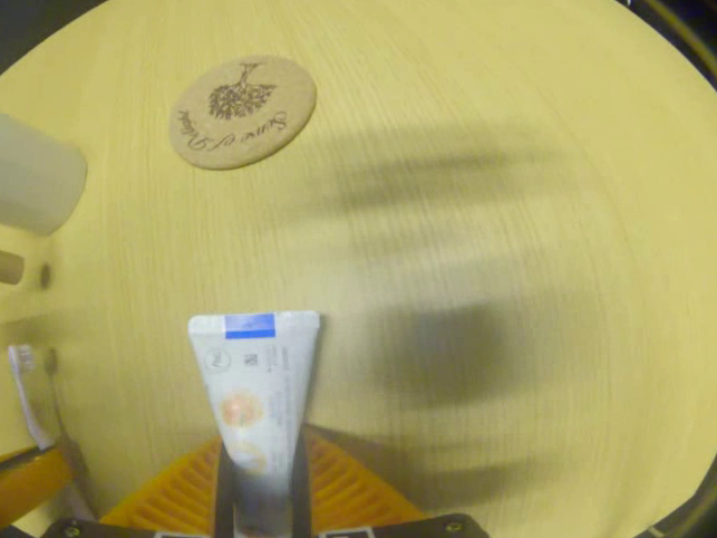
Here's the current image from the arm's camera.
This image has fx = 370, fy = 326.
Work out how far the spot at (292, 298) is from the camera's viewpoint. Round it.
16 centimetres
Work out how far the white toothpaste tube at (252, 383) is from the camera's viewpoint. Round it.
11 centimetres
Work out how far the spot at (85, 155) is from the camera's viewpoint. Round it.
20 centimetres
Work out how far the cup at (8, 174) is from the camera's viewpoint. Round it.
13 centimetres
